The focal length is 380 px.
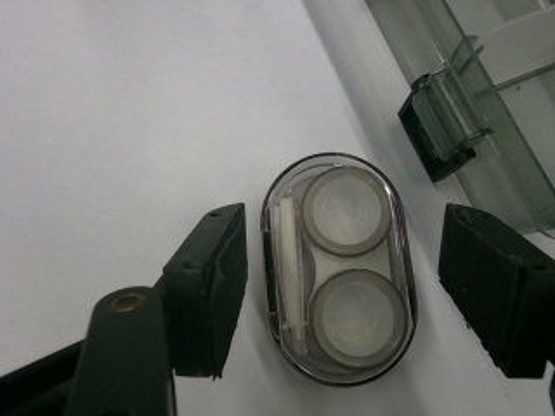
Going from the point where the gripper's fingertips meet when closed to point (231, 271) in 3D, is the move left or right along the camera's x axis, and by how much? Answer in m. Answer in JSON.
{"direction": "left", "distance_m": 0.028}

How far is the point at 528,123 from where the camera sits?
0.12m

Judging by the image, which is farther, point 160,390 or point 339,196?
point 339,196

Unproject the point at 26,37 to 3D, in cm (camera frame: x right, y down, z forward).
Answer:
(-9.0, -6.2, 14.5)

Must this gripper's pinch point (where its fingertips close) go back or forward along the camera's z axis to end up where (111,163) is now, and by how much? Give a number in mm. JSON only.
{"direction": "forward", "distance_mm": 21}

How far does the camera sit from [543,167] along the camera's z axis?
0.12m

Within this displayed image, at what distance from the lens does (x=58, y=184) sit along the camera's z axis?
0.13m

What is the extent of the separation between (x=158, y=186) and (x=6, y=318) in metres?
0.06

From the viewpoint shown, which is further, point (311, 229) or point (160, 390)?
point (311, 229)

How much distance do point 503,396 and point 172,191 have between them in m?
0.12

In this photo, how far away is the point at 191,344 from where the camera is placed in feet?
0.22

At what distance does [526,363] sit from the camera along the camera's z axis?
65mm

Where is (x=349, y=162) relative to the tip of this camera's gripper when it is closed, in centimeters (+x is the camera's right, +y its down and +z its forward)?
(0.3, -2.0, 0.1)

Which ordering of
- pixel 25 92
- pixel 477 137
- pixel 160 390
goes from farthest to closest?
pixel 25 92 > pixel 477 137 > pixel 160 390

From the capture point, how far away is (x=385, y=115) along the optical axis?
5.04 inches

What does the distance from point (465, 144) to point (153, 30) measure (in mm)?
116

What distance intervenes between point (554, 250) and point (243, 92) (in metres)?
0.12

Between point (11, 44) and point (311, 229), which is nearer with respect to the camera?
point (311, 229)

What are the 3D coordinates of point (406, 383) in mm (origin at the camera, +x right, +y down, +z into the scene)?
(39, 53, 111)

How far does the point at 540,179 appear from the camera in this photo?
8.0 cm

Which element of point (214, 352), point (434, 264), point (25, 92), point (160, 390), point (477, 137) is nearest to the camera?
point (160, 390)

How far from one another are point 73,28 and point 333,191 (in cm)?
11.5

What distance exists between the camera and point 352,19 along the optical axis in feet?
0.45

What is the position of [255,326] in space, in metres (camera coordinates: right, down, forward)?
(-0.006, 0.037, 0.118)

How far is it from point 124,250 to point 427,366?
0.10m

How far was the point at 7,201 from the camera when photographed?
0.13 m

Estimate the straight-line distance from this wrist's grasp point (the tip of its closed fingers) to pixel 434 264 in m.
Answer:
0.03
